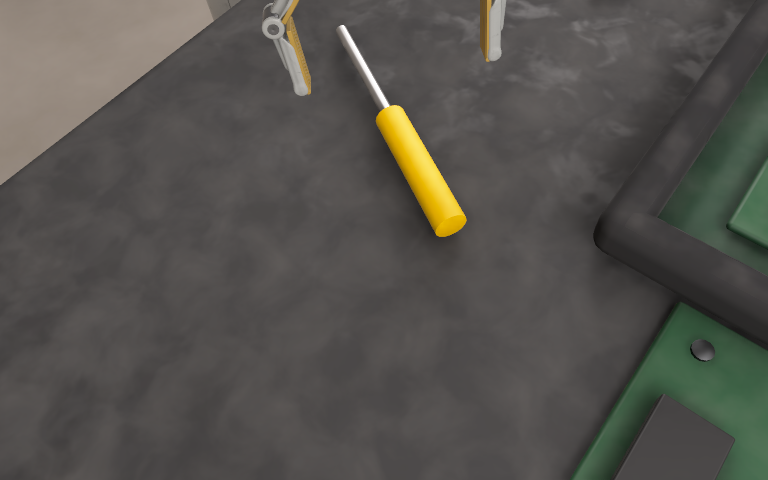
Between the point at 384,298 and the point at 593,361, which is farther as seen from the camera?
the point at 384,298

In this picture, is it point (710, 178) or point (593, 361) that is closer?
point (593, 361)

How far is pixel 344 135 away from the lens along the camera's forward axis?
1.863 feet

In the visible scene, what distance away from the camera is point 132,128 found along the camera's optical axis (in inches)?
23.15

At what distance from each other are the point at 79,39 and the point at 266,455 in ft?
5.62

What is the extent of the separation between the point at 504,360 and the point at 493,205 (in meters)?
0.14

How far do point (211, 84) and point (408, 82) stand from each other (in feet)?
0.65

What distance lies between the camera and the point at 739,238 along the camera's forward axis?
1.557ft

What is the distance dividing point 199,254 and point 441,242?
0.666ft

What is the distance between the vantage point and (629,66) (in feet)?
1.94

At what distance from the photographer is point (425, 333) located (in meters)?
0.46

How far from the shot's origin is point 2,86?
167.1 cm

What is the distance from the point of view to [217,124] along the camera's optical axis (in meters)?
0.58

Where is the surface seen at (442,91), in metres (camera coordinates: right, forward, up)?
(0.057, 0.589, 0.144)

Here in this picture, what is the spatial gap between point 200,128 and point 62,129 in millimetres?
1204

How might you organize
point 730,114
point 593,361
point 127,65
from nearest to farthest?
point 593,361 → point 730,114 → point 127,65

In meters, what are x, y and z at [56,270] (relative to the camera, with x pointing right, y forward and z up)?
(-0.275, 0.510, -0.026)

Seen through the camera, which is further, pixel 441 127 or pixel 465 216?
pixel 441 127

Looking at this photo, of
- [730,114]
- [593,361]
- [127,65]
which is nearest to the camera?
[593,361]

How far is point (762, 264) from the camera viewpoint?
462 mm

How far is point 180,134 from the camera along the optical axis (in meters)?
0.58

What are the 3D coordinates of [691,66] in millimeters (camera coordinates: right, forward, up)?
(297, 587, 168)

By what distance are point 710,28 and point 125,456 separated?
0.66 meters
